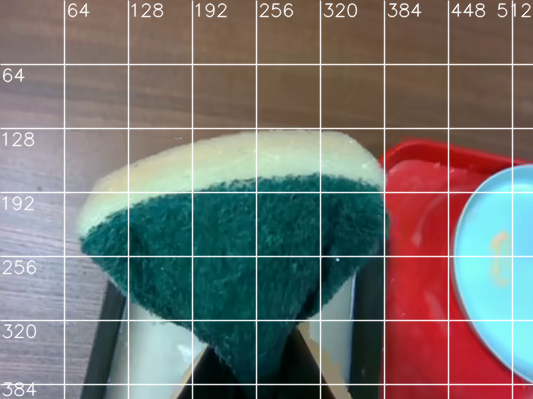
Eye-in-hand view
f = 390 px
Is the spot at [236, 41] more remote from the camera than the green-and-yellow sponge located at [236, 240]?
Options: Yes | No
Yes
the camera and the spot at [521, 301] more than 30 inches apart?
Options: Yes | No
No
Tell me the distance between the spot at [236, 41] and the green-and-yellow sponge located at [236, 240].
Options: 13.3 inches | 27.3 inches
13.3 inches
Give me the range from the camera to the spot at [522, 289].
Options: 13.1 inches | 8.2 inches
13.1 inches
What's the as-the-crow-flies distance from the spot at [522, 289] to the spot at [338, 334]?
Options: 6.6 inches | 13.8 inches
6.6 inches
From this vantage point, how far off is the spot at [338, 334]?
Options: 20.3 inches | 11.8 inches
11.8 inches
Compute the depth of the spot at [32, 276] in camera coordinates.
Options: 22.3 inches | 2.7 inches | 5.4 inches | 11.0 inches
11.0 inches
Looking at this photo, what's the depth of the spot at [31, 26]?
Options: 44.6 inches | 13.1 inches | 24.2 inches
13.1 inches
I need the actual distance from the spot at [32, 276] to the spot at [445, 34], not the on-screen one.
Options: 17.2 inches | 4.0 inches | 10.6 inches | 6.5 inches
17.2 inches
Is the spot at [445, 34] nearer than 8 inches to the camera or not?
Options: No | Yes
No
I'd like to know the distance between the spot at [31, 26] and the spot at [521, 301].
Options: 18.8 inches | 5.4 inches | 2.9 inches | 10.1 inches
18.8 inches
